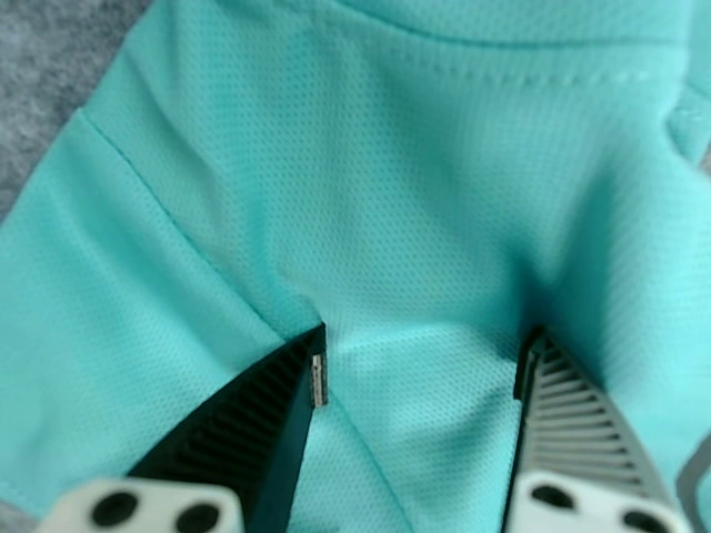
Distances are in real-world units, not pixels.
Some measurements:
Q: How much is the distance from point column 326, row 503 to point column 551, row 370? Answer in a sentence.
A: The estimated distance from point column 551, row 370 to point column 326, row 503 is 71mm.
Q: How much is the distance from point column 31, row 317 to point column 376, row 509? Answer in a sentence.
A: The estimated distance from point column 376, row 509 to point column 31, row 317 is 99mm.
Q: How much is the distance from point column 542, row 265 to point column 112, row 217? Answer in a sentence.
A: The estimated distance from point column 112, row 217 to point column 542, row 265 is 96mm.
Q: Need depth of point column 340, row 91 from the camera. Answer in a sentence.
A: The distance from the camera to point column 340, row 91 is 100mm.
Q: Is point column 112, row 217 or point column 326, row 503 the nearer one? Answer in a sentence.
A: Of the two, point column 112, row 217 and point column 326, row 503, the one nearest the camera is point column 112, row 217.
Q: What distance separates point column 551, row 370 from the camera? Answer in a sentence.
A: The distance between the lens and point column 551, row 370 is 105mm.
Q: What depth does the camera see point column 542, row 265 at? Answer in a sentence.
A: The distance from the camera to point column 542, row 265 is 112mm.
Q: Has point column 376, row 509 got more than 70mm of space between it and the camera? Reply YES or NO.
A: YES.
